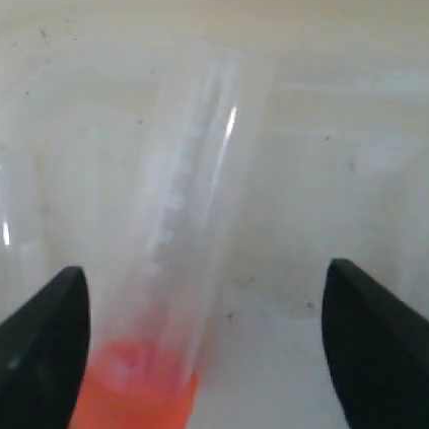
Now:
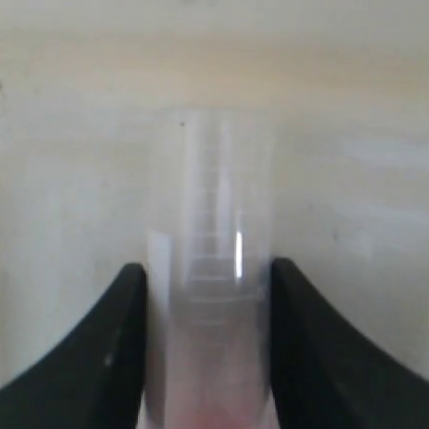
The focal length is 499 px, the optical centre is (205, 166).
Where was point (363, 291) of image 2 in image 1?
[375, 213]
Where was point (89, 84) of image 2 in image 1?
[123, 33]
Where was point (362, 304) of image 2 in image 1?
[374, 225]
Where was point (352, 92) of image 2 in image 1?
[363, 30]
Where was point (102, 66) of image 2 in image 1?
[135, 16]
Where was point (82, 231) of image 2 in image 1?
[120, 167]
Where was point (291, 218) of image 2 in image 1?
[308, 149]
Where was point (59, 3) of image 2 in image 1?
out of view
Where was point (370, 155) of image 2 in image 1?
[381, 88]
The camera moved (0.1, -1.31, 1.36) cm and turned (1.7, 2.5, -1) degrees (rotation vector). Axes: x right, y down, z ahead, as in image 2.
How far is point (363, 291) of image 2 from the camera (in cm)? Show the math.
In image 1: (375, 213)
Lens distortion: small
Without the rotation = (375, 213) rotated by (-1.7, -2.5, 1) degrees = (351, 230)
Disparity in y = 230 - 291 = -61 px
Pixels from centre = 230 - 166 = 64 px
Depth = (focal length * move down - pixels from centre * move ahead) / disparity = (499 * (-1.31) - 64 * 1.36) / (-61) = (-653.69 - 87.04) / (-61) = -740.73 / (-61) = 12.1 cm
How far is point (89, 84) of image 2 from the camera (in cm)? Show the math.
In image 1: (123, 33)
Lens distortion: small
Without the rotation = (123, 33) rotated by (-1.7, -2.5, 1) degrees = (103, 46)
Disparity in y = 46 - 84 = -38 px
Pixels from centre = 46 - 166 = -120 px
Depth = (focal length * move down - pixels from centre * move ahead) / disparity = (499 * (-1.31) - (-120) * 1.36) / (-38) = (-653.69 - (-163.2)) / (-38) = -490.49 / (-38) = 12.9 cm
